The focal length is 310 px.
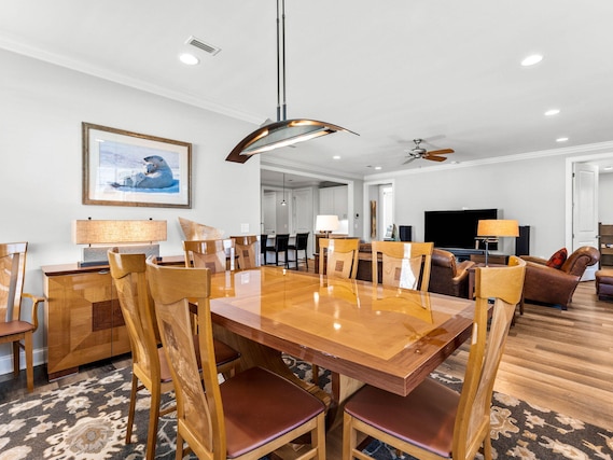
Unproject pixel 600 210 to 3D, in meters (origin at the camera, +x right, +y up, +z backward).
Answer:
(7.55, 0.50, -7.80)

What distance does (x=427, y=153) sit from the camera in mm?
5112

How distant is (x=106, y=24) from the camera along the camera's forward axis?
2.29 meters

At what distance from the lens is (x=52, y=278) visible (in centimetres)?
240

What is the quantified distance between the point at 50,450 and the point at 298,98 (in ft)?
11.3

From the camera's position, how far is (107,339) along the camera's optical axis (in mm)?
2643

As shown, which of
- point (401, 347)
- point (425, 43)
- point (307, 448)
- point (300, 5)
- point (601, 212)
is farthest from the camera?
point (601, 212)

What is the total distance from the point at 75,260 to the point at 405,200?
6.86 m

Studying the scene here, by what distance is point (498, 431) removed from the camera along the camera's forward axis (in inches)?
67.7

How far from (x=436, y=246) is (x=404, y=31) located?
572cm

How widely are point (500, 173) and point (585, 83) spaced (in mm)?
3585

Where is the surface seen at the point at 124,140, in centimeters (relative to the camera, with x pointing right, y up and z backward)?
(-174, 86, -308)

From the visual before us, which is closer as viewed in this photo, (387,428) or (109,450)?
(387,428)

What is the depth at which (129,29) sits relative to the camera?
7.70 ft

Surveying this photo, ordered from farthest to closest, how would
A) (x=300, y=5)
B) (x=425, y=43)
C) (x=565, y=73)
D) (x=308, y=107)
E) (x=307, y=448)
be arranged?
(x=308, y=107) > (x=565, y=73) > (x=425, y=43) > (x=300, y=5) > (x=307, y=448)

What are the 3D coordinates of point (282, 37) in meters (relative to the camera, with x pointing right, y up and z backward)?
(-0.17, 1.40, -2.30)

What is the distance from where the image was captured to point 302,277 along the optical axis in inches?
90.4

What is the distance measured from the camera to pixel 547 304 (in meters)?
4.22

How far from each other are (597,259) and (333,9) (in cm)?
420

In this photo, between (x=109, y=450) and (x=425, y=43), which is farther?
(x=425, y=43)

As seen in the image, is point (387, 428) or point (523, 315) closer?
point (387, 428)

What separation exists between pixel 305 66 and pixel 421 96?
145cm

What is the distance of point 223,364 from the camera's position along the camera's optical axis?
1666 mm
